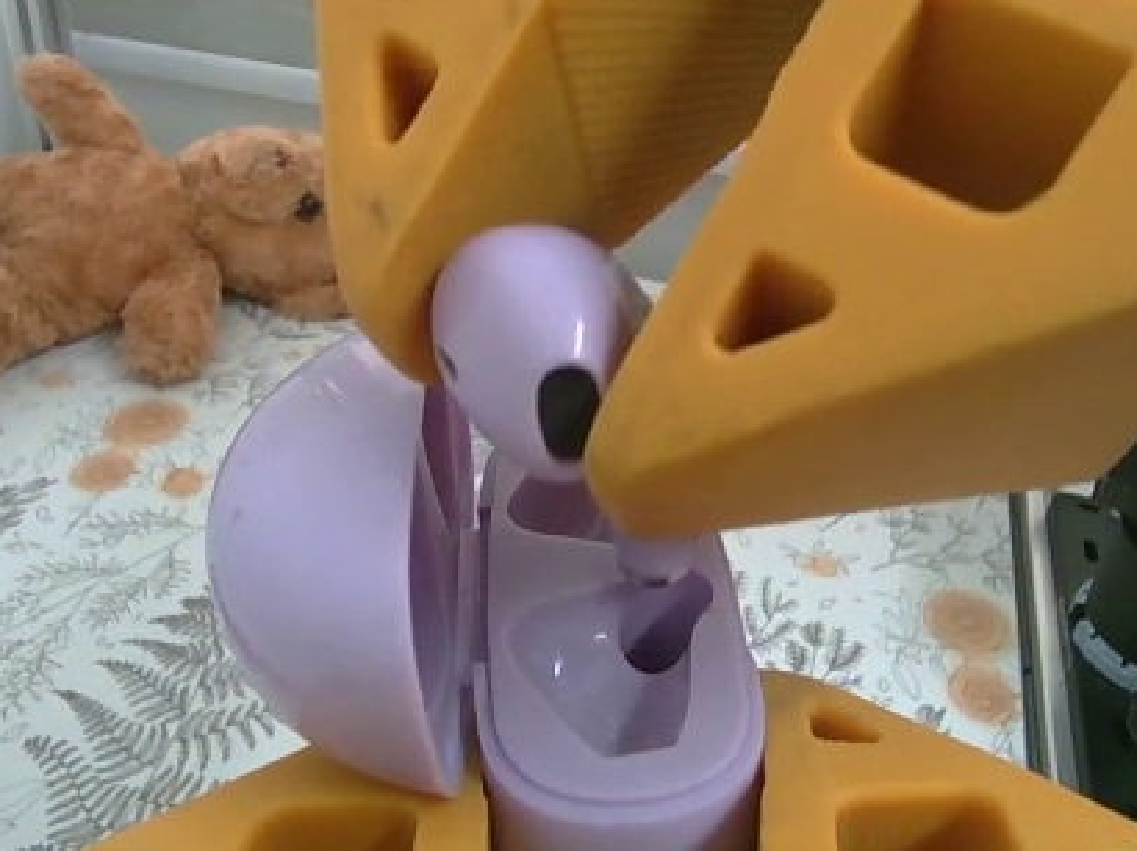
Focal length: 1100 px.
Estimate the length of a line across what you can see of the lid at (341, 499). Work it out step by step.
Real size ≈ 3.0 cm
Edges: (330, 756), (349, 340)
Size in the image = sqrt((349 - 330)^2 + (756 - 340)^2) = 416 px
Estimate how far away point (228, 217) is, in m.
0.61
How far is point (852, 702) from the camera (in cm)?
8.5
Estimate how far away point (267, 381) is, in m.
0.59
